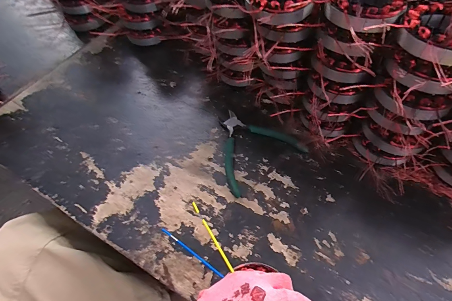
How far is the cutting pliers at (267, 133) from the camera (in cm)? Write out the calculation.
Edges: (230, 192), (303, 144)
Actual size across the line of sight ~ 13.7 cm
Size in the image = sqrt((303 - 230)**2 + (192 - 144)**2) = 87 px
Focal length ~ 260 px
Distance = focal length * actual size / size in the image = 260 * 13.7 / 87 = 40.9 cm
